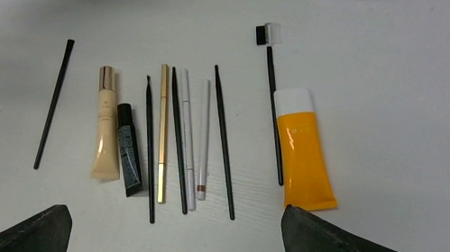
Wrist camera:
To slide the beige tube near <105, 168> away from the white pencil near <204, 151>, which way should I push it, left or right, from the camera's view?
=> left
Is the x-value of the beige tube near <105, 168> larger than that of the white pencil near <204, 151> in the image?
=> no
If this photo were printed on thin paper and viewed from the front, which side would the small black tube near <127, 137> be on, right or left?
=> left
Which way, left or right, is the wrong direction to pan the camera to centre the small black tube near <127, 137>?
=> right
